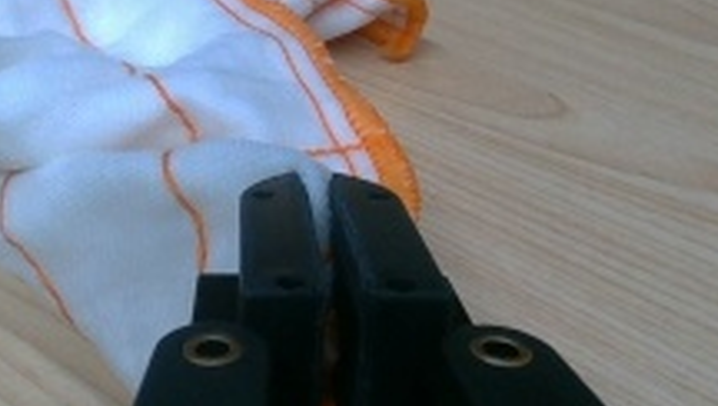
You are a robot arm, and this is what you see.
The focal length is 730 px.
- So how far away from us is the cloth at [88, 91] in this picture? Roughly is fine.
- 15 cm
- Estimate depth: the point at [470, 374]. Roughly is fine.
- 7 cm
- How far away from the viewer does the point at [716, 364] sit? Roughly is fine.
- 17 cm
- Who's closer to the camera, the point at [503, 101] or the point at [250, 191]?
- the point at [250, 191]
